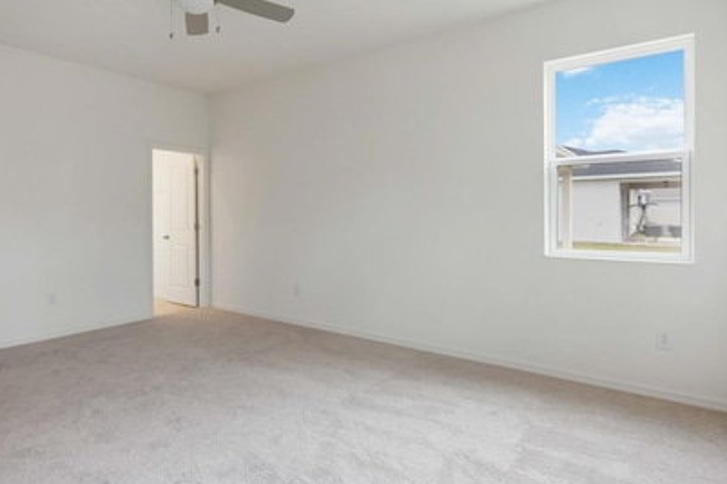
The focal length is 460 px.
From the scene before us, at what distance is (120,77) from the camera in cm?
478

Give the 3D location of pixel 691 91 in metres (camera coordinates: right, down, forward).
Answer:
(2.11, -0.99, 3.09)

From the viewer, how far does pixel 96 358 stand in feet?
12.6

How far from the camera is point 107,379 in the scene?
3.35 metres

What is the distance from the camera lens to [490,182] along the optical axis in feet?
12.5

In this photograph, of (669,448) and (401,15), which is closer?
(669,448)

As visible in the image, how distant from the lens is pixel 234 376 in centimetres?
352

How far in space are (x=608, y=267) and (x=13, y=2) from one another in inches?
185

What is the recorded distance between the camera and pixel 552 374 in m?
3.65

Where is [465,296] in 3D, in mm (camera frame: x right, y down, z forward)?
(841, 444, 4027)

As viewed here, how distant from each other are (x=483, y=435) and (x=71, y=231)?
14.1 feet

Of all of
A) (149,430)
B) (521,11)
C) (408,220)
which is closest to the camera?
(149,430)

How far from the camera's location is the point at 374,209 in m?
4.54

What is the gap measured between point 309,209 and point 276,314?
1.33 metres

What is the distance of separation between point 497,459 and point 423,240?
6.90 ft

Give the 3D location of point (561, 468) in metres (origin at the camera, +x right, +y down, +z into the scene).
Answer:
(0.95, 1.09, 2.40)

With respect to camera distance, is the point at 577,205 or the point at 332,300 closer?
the point at 577,205

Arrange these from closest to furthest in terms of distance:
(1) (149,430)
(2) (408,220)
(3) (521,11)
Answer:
(1) (149,430) < (3) (521,11) < (2) (408,220)

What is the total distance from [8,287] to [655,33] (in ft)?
18.6

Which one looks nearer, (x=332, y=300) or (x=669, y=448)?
(x=669, y=448)

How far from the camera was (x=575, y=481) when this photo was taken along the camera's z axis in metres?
2.30

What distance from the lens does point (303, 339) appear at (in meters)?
4.58

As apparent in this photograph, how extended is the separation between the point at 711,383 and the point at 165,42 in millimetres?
4860
